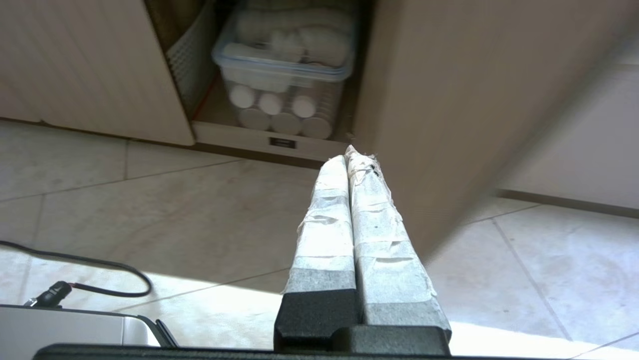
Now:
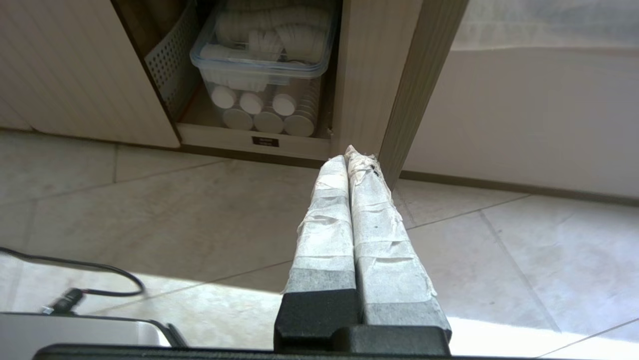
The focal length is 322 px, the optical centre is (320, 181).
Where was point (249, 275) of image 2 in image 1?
[265, 278]
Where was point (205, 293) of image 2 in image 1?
[220, 294]
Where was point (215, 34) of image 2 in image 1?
[237, 33]
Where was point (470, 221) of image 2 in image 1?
[483, 228]
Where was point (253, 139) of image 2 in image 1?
[270, 139]
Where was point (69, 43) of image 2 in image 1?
[91, 36]
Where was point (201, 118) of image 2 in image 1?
[217, 116]
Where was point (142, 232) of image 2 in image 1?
[155, 231]
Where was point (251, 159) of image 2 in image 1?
[265, 160]
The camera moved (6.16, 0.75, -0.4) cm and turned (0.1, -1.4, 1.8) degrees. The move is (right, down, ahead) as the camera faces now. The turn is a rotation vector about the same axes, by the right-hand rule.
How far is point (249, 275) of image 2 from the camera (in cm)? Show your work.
Match in image 1: (265, 278)
Lens distortion: small
Without the rotation = (265, 278) rotated by (-0.1, 1.4, -1.8) degrees = (276, 280)
Shift in x = 276 - 249 = 27 px
Pixels from centre = 276 - 320 = -44 px
Depth = (focal length * move right - pixels from centre * move ahead) / shift = (322 * 6.16 - (-44) * (-0.4)) / 27 = (1983.52 - 17.6) / 27 = 1965.92 / 27 = 72.8 cm
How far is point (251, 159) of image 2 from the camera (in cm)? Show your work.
Match in image 1: (265, 160)
Lens distortion: small
Without the rotation = (265, 160) rotated by (-0.1, 1.4, -1.8) degrees = (272, 162)
Shift in x = 272 - 251 = 21 px
Pixels from centre = 272 - 320 = -48 px
Depth = (focal length * move right - pixels from centre * move ahead) / shift = (322 * 6.16 - (-48) * (-0.4)) / 21 = (1983.52 - 19.2) / 21 = 1964.32 / 21 = 93.5 cm
